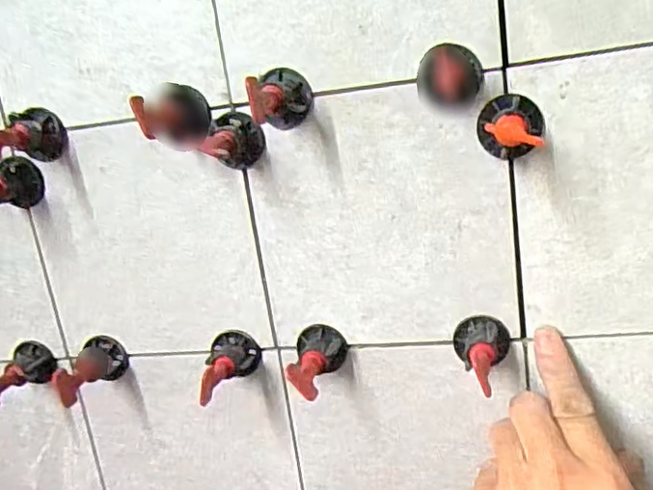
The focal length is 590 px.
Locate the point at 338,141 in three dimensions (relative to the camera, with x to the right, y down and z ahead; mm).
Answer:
(7, -57, 325)

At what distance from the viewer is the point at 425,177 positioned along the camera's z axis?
31.8 centimetres

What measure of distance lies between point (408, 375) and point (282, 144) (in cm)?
15.7

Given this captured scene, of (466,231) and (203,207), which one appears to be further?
(203,207)

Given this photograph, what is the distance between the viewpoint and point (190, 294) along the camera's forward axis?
372 mm

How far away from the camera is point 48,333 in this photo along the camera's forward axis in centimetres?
40.5

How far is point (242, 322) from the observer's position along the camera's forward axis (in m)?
0.37

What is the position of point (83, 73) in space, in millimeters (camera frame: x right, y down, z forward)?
(-142, -100, 349)

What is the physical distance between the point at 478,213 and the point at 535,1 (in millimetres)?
110

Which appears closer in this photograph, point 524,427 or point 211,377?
point 524,427

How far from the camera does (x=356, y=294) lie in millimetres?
346

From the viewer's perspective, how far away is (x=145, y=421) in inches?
15.94

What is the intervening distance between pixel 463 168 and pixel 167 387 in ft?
0.78

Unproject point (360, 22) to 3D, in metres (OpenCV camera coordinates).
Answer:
(0.018, -0.116, 0.307)

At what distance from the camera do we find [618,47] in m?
0.28

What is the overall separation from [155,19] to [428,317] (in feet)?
0.75

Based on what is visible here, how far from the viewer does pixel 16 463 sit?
0.44 metres

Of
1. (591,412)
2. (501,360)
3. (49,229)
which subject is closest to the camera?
(591,412)

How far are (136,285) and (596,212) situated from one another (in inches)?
10.92

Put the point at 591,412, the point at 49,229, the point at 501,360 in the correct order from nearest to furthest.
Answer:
1. the point at 591,412
2. the point at 501,360
3. the point at 49,229

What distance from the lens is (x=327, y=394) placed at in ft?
1.20

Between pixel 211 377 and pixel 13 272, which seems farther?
pixel 13 272

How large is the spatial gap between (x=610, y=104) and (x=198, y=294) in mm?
258
